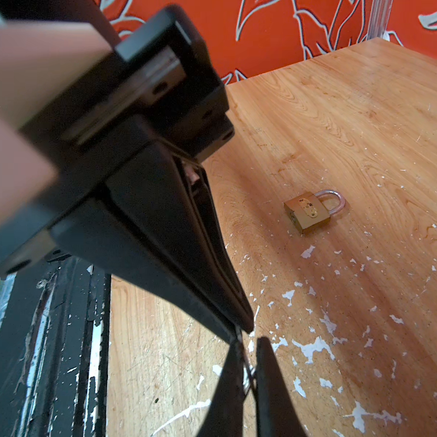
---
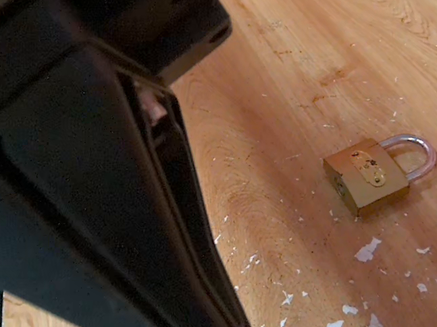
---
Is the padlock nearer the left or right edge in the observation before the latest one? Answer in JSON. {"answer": "right"}
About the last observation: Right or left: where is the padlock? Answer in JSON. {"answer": "right"}
